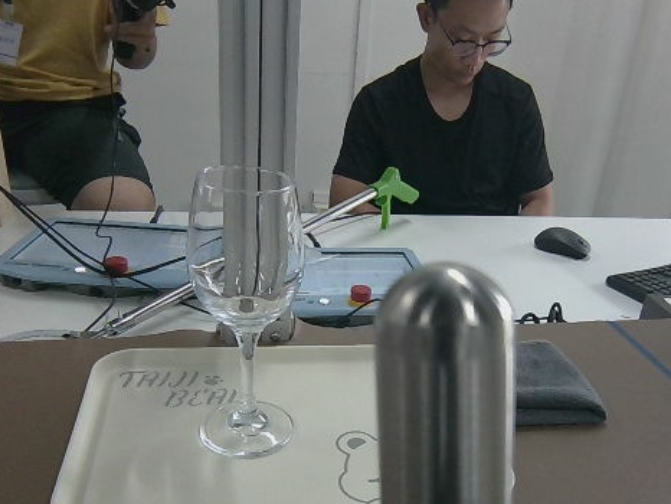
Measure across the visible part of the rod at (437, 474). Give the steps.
Physical size ≈ 1.8 cm
Endpoints: (380, 473), (513, 476)
Size in the image = √((513 − 380)² + (476 − 473)²) = 133 px
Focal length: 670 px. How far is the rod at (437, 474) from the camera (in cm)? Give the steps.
Depth = focal length × physical size ÷ size in the image = 670 × 1.8 ÷ 133 = 9.1 cm
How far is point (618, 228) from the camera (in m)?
1.475
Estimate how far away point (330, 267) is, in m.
1.034
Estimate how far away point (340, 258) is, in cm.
106.9
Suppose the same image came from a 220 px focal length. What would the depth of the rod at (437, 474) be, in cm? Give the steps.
Depth = focal length × physical size ÷ size in the image = 220 × 1.8 ÷ 133 = 3.0 cm
